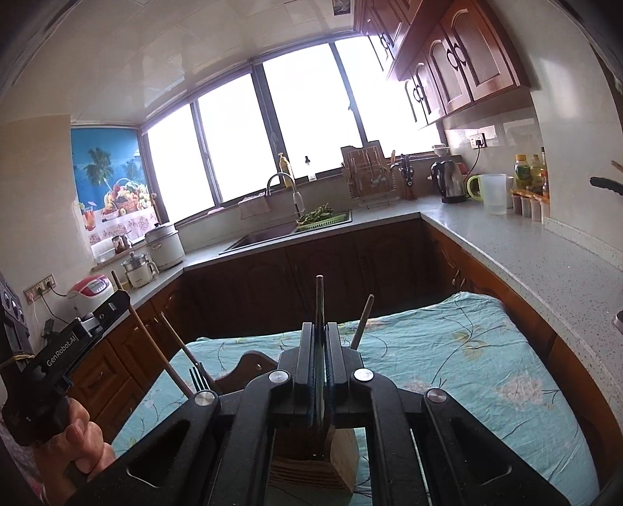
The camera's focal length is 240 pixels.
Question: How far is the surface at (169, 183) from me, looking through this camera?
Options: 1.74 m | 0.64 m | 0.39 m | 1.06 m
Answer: 1.74 m

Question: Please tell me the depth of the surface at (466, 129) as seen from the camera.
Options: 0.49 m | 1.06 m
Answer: 1.06 m

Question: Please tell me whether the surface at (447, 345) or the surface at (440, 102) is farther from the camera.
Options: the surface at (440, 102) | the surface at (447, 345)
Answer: the surface at (440, 102)

